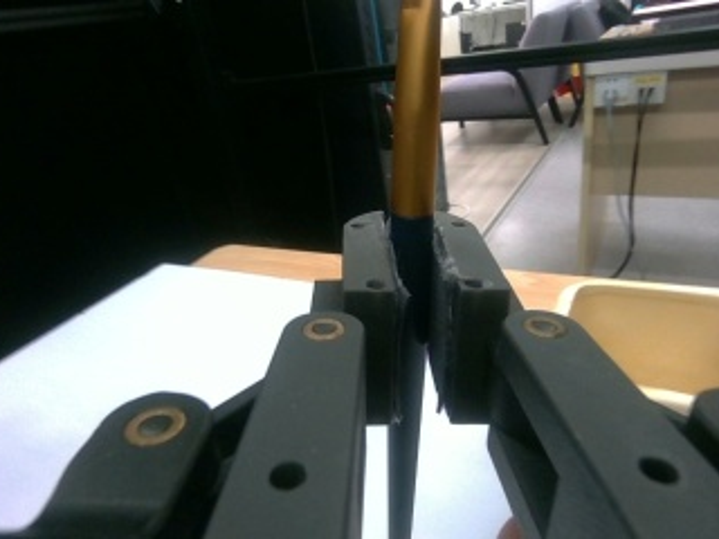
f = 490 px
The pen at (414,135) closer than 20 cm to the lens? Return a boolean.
true
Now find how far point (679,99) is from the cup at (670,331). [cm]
130.5 cm
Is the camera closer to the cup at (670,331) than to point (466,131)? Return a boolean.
true
